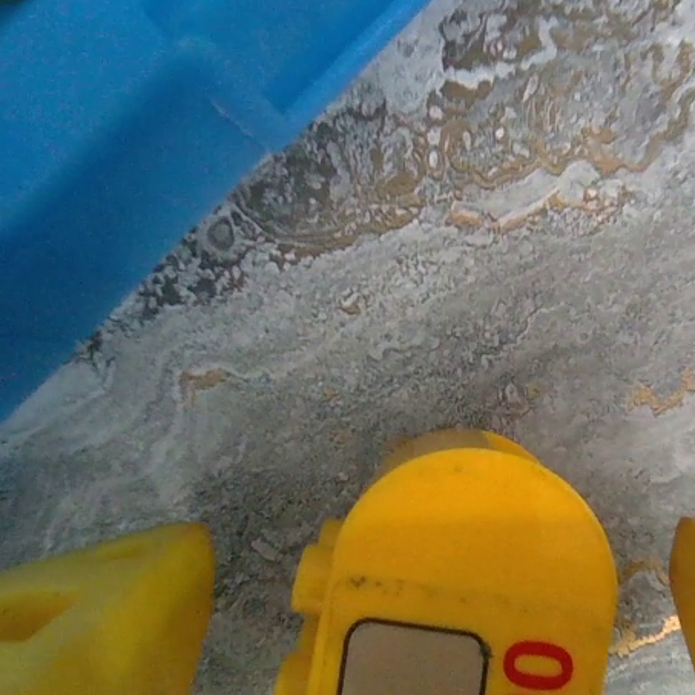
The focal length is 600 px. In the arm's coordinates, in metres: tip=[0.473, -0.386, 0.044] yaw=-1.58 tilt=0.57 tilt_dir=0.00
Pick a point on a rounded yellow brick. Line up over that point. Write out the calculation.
Rounded yellow brick: at (462, 557)
Going straight down, the gripper lands at: (439, 554)
Offset right in the image ≈ 0.003 m
Offset up in the image ≈ 0.003 m
Image right, in the arm's axes = (cos(yaw), sin(yaw)) = (cos(-1.58), sin(-1.58)) = (-0.009, -1.000)
Image up, in the arm's axes = (-sin(yaw), cos(yaw)) = (1.000, -0.009)
Move = offset right × image right + offset up × image up = 0.003 × (-0.009, -1.000) + 0.003 × (1.000, -0.009) = (0.003, -0.003) m
New position = tip + move = (0.473, -0.386) + (0.003, -0.003) = (0.476, -0.389) m
Length of the move = √(0.003² + (-0.003)²) = 0.004 m
Already lined up (within 0.02 m)? 0.004 < 0.02, so yes
